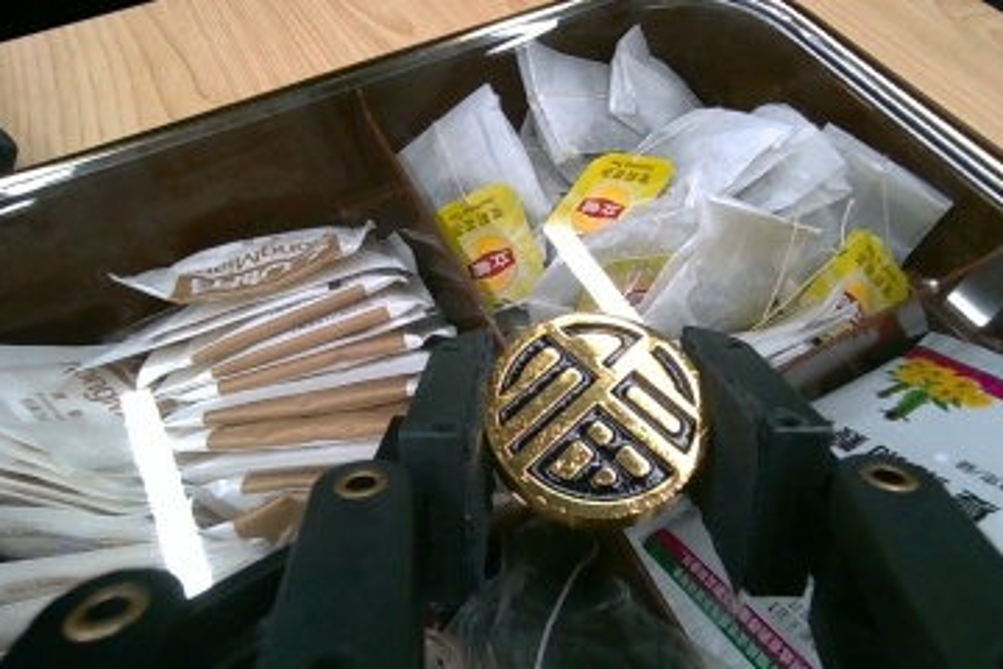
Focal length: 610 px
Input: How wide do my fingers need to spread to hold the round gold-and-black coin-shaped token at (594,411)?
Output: Probably around 0.028 m.
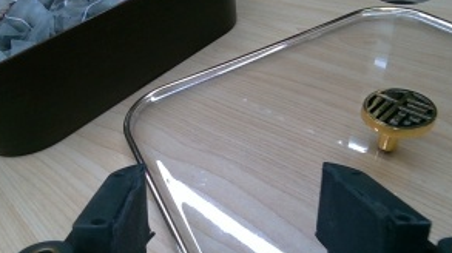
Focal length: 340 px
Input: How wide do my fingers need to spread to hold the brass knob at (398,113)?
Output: Probably around 0.032 m.
